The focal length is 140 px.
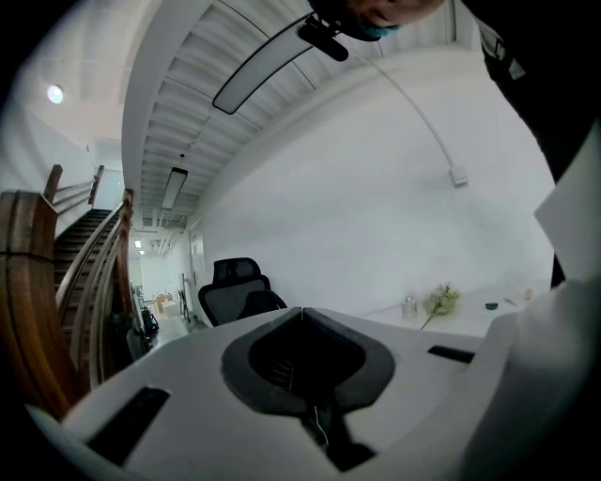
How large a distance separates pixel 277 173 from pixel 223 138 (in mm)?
925

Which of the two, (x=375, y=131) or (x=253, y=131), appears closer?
(x=375, y=131)

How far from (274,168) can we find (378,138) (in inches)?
30.75

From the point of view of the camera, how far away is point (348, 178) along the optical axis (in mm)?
773

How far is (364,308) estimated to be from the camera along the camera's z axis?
74.9 cm

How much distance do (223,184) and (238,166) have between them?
1.040 ft

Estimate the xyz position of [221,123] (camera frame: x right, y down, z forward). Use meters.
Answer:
(-0.797, -1.186, 1.066)

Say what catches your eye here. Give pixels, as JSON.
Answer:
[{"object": "black office chair", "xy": [238, 287]}]

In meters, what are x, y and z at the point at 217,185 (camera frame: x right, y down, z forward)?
(-1.047, -0.705, 1.567)

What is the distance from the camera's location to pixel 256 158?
117.8 cm

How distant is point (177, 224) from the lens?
7.840 feet

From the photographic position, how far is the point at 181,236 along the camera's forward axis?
2.456 meters

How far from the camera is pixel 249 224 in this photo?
1.242 metres

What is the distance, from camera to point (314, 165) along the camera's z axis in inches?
34.87

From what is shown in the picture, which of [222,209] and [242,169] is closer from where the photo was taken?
[242,169]

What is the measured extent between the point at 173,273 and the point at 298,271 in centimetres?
427.1

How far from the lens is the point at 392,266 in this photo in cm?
67.1

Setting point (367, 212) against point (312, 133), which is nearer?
point (367, 212)
